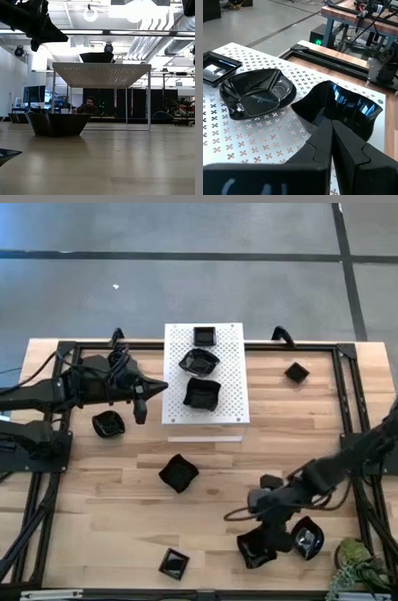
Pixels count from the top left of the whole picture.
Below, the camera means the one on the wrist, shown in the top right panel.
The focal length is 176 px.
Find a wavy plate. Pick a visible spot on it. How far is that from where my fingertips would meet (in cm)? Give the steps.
Where the fingertips would meet: at (334, 129), depth ≈ 11.0 cm
Wavy plate: at (341, 105), depth ≈ 24.1 cm
Ahead = object depth - fingertip depth = 24.1 - 11.0 = 13.1 cm
Right of the fingertips ≈ 2.2 cm
Down from the fingertips ≈ -0.9 cm
Straight-line distance = √(ahead² + right² + down²) = √(13.1² + 2.2² + (-0.9)²) = 13.3 cm
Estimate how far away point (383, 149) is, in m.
0.22
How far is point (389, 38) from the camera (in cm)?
150.3
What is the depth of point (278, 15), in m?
3.96
